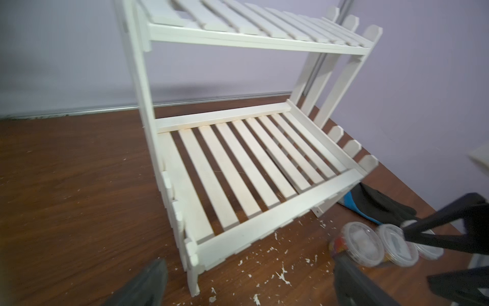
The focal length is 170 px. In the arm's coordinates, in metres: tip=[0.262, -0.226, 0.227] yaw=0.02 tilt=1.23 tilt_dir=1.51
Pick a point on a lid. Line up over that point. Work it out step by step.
Lid: pixel (364, 243)
Spot straight below the gripper: below the picture
Gap right in the picture ≈ 0.250 m
Gap up in the picture ≈ 0.086 m
Picture right, in the arm's axes = (cos(yaw), sin(yaw)) = (cos(0.02), sin(0.02)) = (1.000, 0.020)
Picture up, in the arm's axes = (-sin(yaw), cos(yaw)) = (-0.020, 1.000)
Move = gap right * picture right + gap up * picture up = 0.250 * (1.000, 0.020) + 0.086 * (-0.020, 1.000) = (0.248, 0.091) m
Target = tip + move = (0.262, -0.226) + (0.248, 0.091) = (0.510, -0.135) m
Length of the move = sqrt(0.248^2 + 0.091^2) = 0.264 m
Lined up before the move (within 0.02 m)? 0.264 >= 0.02, so no
